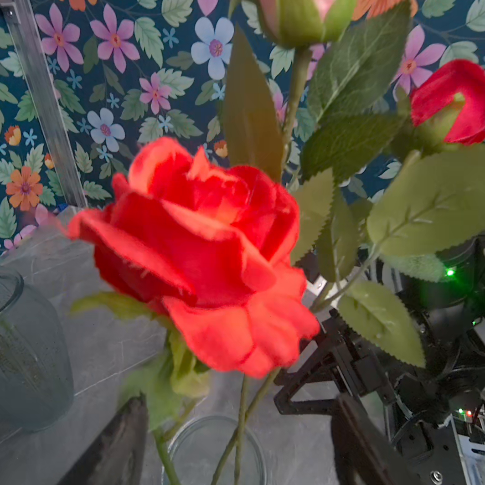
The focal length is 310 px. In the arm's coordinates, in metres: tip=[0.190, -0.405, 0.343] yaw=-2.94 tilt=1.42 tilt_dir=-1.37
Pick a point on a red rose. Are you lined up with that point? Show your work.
Red rose: pixel (461, 77)
Spot straight below the gripper: (239, 415)
Offset right in the image: about 0.140 m
Offset up in the image: about 0.163 m
Image right, in the arm's axes = (cos(yaw), sin(yaw)) = (cos(-2.94), sin(-2.94)) = (-0.980, -0.200)
Image up, in the arm's axes = (-sin(yaw), cos(yaw)) = (0.200, -0.980)
Move = offset right * image right + offset up * image up = 0.140 * (-0.980, -0.200) + 0.163 * (0.200, -0.980) = (-0.105, -0.188) m
Target = tip + move = (0.190, -0.405) + (-0.105, -0.188) = (0.085, -0.593) m
Length of the move = sqrt((-0.105)^2 + (-0.188)^2) = 0.215 m
Lined up (within 0.02 m)? 0.215 >= 0.02, so no
